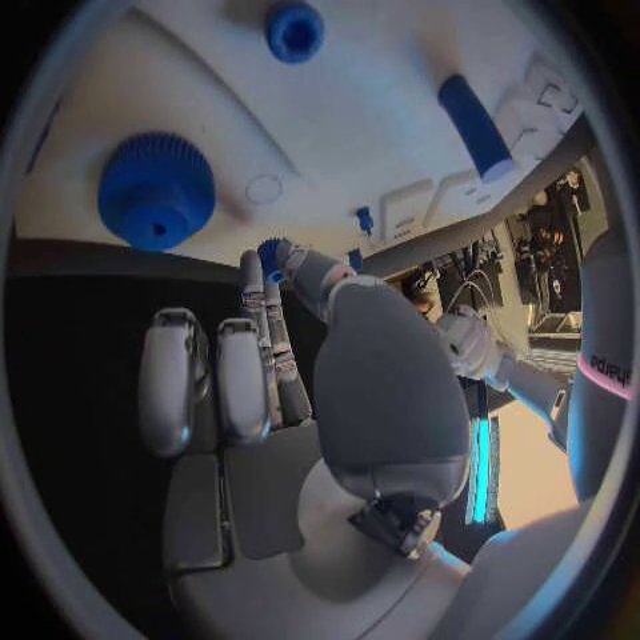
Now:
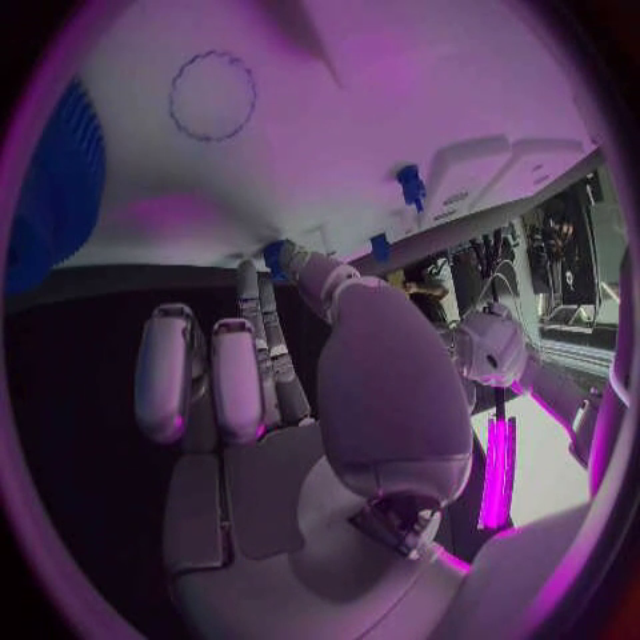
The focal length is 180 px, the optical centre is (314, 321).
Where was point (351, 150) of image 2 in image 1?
[324, 204]
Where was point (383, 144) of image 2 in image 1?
[342, 200]
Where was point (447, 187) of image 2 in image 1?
[393, 216]
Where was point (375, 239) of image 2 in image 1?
[351, 253]
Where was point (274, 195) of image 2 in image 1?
[282, 227]
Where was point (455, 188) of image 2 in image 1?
[401, 216]
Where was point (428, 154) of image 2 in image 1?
[375, 198]
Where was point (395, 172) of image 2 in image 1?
[353, 211]
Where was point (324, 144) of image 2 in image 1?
[309, 204]
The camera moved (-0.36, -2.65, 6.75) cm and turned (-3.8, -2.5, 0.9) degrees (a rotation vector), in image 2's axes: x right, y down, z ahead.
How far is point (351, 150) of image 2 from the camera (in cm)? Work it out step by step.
In image 1: (324, 204)
Lens distortion: too large to triangulate
Depth ~ 6.4 cm
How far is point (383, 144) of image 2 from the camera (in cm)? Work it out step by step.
In image 1: (342, 200)
Lens distortion: too large to triangulate
Depth ~ 6.3 cm
